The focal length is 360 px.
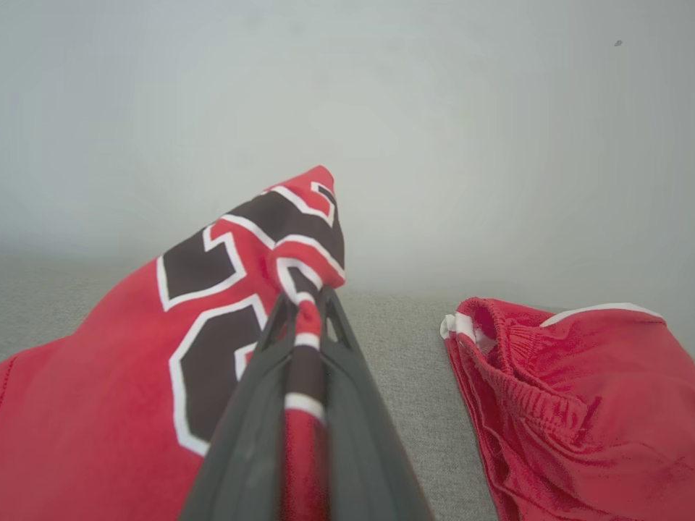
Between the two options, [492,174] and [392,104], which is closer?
[392,104]

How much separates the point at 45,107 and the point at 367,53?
35.8 centimetres

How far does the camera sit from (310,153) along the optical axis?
39.5cm

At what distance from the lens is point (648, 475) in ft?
0.59

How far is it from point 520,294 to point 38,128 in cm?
64.3

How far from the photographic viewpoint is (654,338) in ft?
0.85

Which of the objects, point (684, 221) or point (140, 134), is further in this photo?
point (684, 221)

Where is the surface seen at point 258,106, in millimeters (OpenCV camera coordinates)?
(-93, -162, 366)

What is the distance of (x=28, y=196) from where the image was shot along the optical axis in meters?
0.42

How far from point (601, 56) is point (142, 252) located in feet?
1.88

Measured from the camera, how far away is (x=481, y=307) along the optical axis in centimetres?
25.9

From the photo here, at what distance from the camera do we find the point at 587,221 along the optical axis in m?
0.44

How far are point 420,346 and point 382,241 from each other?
0.20 metres

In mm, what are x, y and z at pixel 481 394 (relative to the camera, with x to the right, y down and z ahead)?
(86, 86, 234)

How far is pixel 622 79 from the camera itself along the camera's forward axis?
35.3 cm

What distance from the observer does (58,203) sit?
43.1 centimetres

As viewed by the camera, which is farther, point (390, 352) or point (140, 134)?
point (140, 134)

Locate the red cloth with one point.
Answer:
(73, 420)
